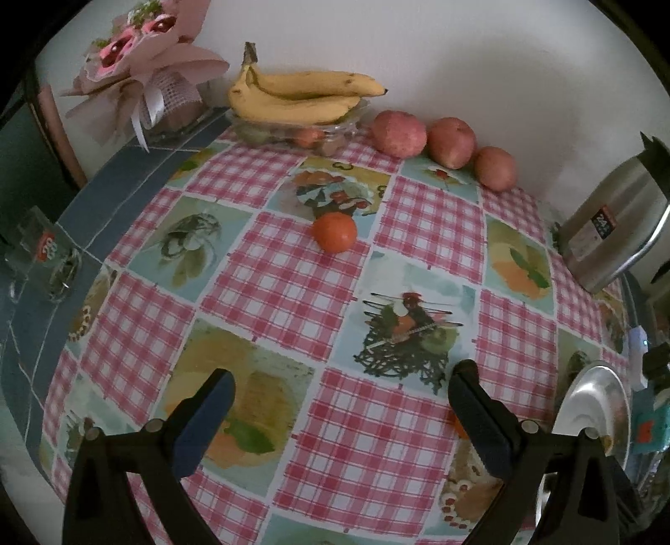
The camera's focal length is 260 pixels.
foreground pick, the lone orange fruit seen at x=335, y=232 vs the surface at x=180, y=414: The surface at x=180, y=414
d(the surface at x=155, y=198, the surface at x=171, y=117): 18.8cm
the surface at x=424, y=310 distance to camera: 22.0cm
farther target (the surface at x=549, y=223, the surface at x=172, y=283): The surface at x=549, y=223
